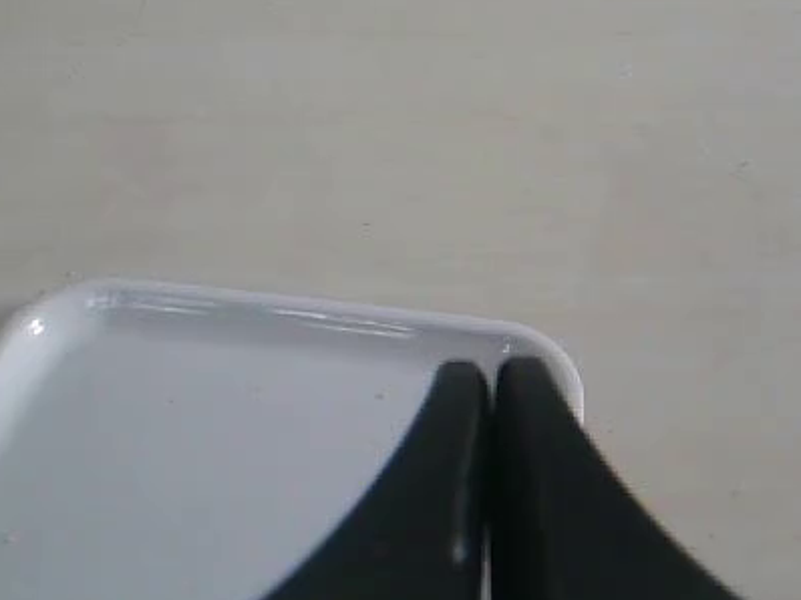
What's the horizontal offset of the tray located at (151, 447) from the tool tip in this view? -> left by 106 mm
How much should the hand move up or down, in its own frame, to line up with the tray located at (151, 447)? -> down by 121 mm
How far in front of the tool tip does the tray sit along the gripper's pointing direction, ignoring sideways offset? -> about 163 mm
